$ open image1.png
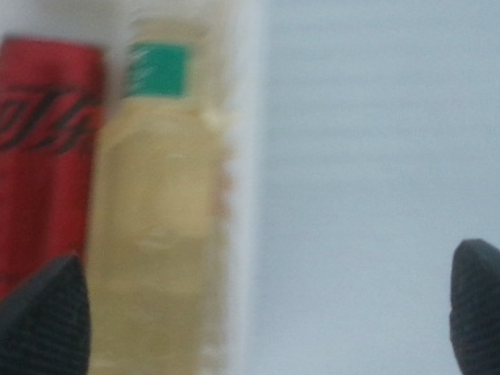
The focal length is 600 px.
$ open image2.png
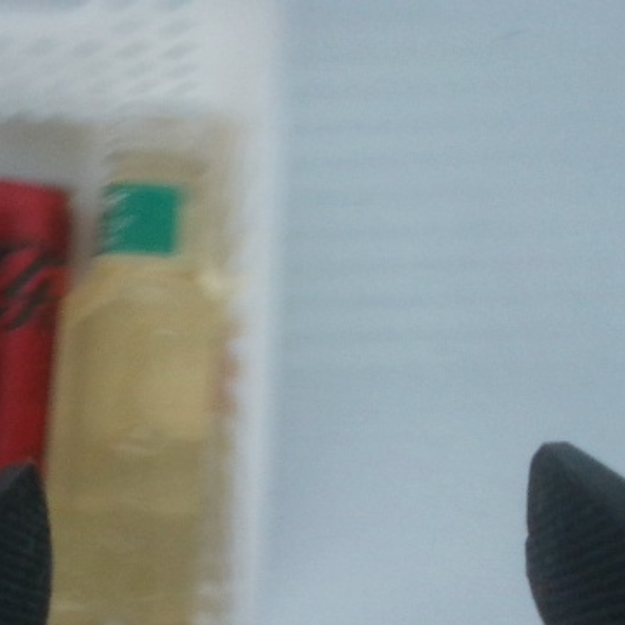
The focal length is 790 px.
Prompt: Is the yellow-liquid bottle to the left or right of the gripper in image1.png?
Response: left

